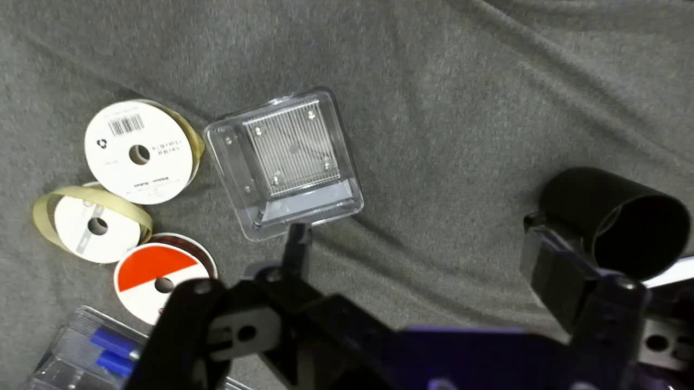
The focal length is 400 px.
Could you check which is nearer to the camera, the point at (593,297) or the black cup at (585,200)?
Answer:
The point at (593,297)
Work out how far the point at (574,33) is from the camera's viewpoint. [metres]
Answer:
Roughly 0.374 m
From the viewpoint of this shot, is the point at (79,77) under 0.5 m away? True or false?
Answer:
True
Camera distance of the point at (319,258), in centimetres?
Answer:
Roughly 44.2 cm
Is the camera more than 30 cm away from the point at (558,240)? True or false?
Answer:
False
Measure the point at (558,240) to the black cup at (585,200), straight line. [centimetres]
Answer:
Roughly 25.4 cm
